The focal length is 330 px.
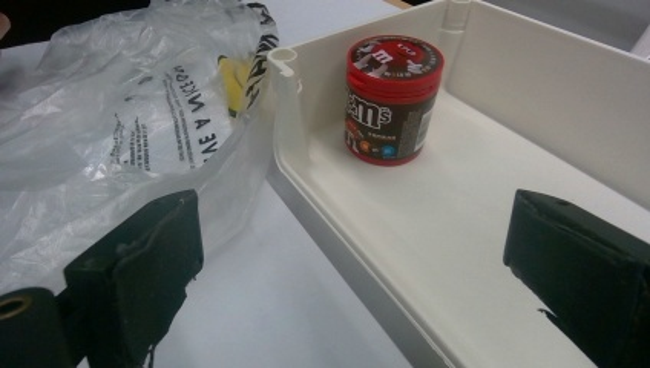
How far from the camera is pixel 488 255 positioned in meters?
0.206

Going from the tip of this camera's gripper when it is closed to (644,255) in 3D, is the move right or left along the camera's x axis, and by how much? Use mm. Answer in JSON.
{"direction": "right", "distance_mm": 50}

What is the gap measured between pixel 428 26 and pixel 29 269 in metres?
0.315

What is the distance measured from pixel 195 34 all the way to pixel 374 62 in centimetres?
22.8

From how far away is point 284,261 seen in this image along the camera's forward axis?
0.669ft

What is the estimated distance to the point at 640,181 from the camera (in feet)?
0.749

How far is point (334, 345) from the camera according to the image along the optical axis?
0.566ft

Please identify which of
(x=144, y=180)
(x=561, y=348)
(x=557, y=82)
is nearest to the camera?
(x=561, y=348)

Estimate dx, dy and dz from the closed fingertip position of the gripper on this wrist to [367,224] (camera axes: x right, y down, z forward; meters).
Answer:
(0.019, 0.021, 0.108)

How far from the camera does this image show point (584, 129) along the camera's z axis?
0.243 metres

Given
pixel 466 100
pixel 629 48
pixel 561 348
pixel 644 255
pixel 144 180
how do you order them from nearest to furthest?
pixel 644 255, pixel 561 348, pixel 144 180, pixel 466 100, pixel 629 48

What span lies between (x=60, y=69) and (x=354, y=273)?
0.351 metres

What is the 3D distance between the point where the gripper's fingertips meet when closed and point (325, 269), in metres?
0.099

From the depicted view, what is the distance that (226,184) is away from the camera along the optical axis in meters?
0.179

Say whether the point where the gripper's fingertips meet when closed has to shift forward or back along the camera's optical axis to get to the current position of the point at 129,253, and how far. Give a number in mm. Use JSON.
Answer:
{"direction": "back", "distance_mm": 53}

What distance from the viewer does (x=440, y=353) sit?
5.81 inches

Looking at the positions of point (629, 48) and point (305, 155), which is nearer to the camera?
point (305, 155)

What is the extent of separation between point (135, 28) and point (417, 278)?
383mm

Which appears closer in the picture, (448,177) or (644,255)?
(644,255)

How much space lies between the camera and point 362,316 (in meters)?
0.182

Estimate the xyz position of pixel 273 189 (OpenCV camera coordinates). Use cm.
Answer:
(-3.7, 0.4, 24.0)

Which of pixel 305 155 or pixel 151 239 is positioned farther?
pixel 305 155

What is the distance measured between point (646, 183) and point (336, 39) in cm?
23.5

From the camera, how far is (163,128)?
0.287 meters

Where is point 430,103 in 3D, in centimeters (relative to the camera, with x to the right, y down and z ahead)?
(7.0, -5.3, 22.1)

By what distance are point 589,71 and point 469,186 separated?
4.43 inches

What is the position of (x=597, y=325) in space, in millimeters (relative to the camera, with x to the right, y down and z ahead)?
(55, 29, 67)
